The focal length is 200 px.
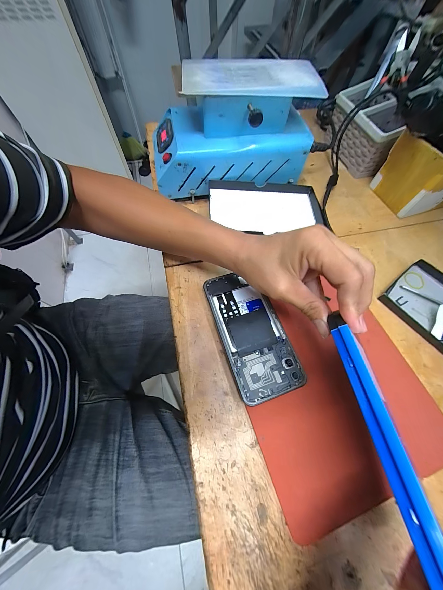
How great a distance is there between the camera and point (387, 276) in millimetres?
291

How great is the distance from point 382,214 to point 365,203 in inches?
1.40

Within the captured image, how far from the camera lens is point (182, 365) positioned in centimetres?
24.0

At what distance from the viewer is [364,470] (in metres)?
0.19

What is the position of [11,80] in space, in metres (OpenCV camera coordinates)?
(-0.793, -0.811, 0.759)

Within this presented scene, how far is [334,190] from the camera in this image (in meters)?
0.37

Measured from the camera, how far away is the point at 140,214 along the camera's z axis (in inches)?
9.13

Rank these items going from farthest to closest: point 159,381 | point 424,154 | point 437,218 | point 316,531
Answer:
point 159,381 > point 437,218 > point 424,154 > point 316,531

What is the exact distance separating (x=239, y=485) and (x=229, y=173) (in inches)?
15.64

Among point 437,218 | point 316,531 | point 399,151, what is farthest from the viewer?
point 437,218

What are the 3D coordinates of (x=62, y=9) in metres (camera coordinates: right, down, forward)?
(-0.547, -0.986, 0.694)

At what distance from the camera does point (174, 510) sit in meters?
0.30

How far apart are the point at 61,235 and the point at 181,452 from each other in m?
1.18

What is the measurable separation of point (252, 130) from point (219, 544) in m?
0.47

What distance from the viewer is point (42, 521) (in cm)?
28.7

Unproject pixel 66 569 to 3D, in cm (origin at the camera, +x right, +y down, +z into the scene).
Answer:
(-49.3, 87.4, 63.9)

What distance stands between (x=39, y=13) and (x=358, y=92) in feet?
3.27

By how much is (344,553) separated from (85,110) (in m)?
1.43

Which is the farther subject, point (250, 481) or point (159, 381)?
point (159, 381)

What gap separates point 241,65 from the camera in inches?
10.33

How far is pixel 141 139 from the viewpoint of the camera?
140.9 centimetres

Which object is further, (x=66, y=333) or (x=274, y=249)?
(x=66, y=333)
